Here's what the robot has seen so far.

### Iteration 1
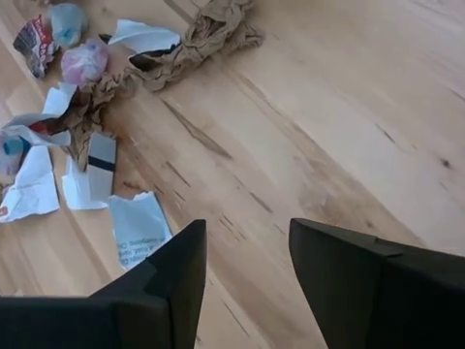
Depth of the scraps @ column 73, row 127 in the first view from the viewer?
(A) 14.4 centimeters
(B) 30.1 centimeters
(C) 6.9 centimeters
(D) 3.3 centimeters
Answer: B

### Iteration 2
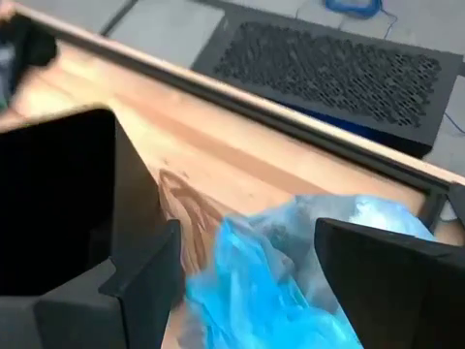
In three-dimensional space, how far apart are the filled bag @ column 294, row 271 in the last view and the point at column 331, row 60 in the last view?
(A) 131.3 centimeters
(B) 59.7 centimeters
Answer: B
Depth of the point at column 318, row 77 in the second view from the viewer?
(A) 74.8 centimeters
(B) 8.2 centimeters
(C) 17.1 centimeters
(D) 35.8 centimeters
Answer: A
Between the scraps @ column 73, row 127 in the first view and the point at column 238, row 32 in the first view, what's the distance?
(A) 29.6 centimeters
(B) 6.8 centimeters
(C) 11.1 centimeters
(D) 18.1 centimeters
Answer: D
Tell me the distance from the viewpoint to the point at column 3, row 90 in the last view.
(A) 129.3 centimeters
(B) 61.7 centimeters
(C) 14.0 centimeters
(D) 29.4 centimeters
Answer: B
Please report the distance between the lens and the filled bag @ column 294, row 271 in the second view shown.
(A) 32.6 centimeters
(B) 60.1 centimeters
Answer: A
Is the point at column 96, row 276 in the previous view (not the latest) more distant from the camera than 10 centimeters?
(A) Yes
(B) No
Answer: A
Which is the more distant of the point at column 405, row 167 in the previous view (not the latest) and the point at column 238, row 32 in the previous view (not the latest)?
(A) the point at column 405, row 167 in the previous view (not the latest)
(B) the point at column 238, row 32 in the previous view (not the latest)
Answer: B
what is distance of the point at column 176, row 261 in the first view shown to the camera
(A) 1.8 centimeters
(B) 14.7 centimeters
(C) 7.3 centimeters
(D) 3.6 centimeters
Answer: C
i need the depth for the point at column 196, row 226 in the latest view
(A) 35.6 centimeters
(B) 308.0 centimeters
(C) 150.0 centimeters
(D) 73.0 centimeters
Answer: A
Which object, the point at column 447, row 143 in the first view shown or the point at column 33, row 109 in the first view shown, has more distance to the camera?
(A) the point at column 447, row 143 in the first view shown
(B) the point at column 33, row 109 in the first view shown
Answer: B
